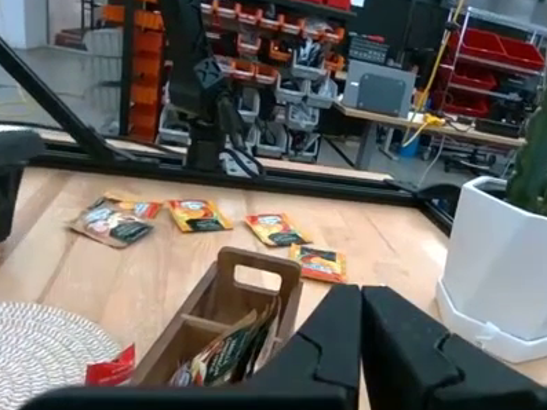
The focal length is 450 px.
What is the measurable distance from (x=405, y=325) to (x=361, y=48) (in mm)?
3559

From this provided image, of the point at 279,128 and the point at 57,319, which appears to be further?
the point at 279,128

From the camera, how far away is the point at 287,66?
2.187 m

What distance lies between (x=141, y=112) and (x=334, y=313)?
8.584 feet

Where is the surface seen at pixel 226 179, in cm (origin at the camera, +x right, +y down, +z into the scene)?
(-6.8, -3.8, 67.9)

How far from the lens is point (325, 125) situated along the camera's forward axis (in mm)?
2484

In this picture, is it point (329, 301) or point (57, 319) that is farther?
point (57, 319)

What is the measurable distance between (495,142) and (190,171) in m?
2.371

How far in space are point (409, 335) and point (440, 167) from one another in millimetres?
3876

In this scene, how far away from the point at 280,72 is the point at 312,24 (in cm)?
26.9

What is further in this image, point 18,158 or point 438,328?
point 18,158

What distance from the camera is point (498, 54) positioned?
3707 mm

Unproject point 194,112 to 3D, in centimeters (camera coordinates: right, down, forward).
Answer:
(-10.6, -12.8, 63.1)

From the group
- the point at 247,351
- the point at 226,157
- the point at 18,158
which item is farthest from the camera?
the point at 226,157

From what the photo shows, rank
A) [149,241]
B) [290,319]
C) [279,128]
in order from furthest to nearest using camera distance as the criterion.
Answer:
[279,128] → [149,241] → [290,319]

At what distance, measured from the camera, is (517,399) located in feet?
0.120

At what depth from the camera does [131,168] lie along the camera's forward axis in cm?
65.4

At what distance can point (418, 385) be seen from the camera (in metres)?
0.060

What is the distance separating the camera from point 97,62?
261.0 centimetres

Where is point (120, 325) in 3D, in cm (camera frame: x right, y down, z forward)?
(-11.9, 9.5, 35.8)

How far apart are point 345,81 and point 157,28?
3.256ft

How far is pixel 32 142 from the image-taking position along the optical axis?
38.1 cm

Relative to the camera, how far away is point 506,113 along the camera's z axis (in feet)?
12.158
